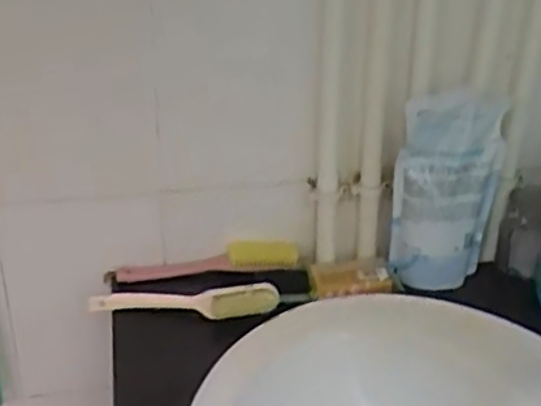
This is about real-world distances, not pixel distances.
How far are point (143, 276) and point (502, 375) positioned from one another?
432mm

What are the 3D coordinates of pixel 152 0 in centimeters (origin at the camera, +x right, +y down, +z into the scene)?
(-10.7, -18.4, 67.7)

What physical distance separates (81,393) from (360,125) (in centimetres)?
51.7

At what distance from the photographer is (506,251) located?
906 mm

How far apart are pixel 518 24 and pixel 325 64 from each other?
0.724 ft

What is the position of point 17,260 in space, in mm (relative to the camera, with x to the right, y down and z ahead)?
(-323, 74, 950)

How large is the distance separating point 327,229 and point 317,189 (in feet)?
0.192

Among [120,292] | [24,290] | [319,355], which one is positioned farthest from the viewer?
[24,290]

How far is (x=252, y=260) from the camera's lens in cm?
91.1

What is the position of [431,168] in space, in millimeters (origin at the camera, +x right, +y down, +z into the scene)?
(179, -39, 832)

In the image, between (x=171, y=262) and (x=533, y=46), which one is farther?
(x=171, y=262)

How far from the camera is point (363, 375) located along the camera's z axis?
2.533 feet

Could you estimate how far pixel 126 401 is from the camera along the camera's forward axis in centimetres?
69.9

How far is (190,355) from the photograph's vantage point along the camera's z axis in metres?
0.776

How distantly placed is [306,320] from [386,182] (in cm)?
18.9

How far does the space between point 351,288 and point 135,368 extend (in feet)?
0.886

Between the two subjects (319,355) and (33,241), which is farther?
(33,241)

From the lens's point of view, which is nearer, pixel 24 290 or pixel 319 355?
pixel 319 355

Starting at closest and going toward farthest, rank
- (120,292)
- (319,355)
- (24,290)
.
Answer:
1. (319,355)
2. (120,292)
3. (24,290)

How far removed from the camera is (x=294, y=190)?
35.03 inches

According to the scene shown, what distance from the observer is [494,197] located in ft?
2.914

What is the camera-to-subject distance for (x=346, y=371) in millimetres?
778

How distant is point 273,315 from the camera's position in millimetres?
840
